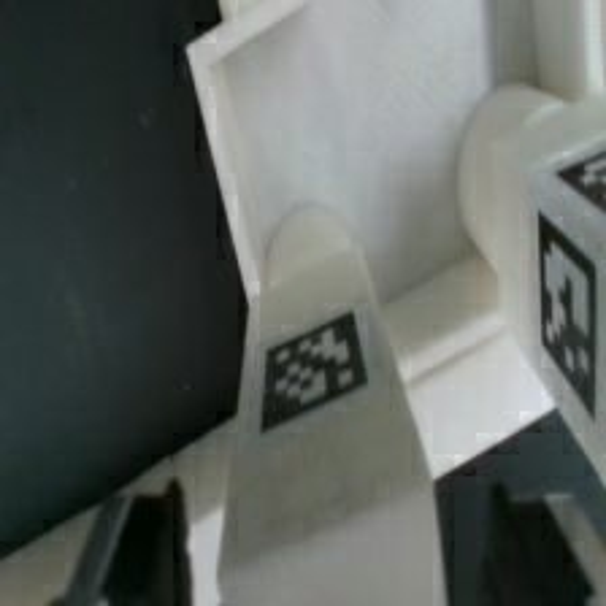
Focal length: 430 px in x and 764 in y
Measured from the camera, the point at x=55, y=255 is 5.6in away.
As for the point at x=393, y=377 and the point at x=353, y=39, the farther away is the point at x=353, y=39.
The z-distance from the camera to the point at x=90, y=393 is 6.1in.
